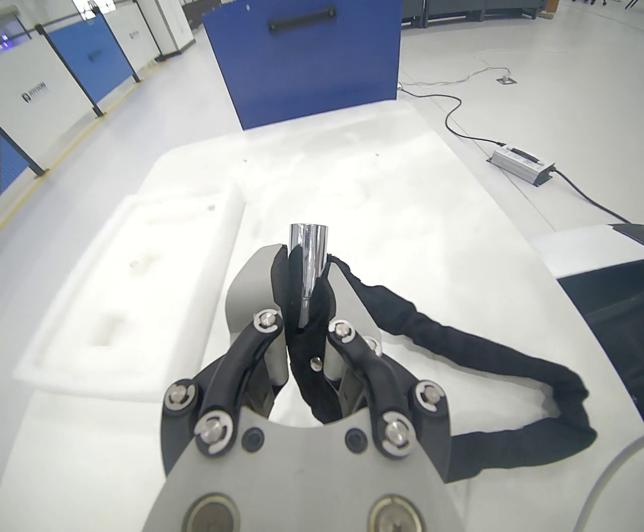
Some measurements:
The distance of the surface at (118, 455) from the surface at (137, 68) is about 628.3 cm.
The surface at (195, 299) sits 25.4 cm from the camera.
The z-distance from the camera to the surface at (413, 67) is 223.5 cm.
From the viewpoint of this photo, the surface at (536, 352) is 19.6 cm away.
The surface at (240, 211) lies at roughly 37.5 cm from the camera.
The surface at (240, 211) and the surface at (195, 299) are 17.3 cm apart.
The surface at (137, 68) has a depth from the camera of 411.4 cm.
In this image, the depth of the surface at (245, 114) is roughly 60.4 cm.
